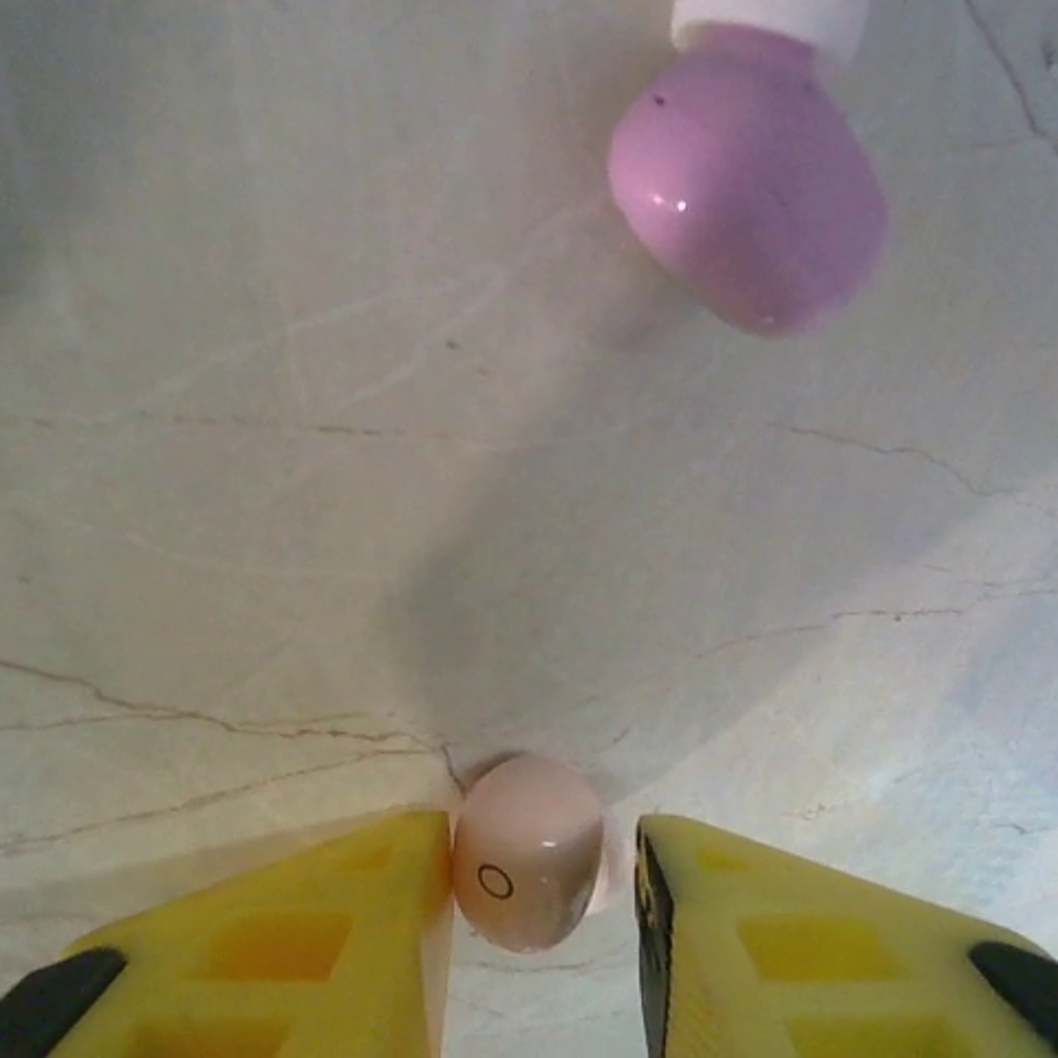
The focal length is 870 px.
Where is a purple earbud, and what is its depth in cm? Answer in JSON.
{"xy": [746, 173], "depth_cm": 5.2}
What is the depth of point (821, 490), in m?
0.094
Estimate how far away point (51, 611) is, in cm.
6.0
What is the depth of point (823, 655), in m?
0.114
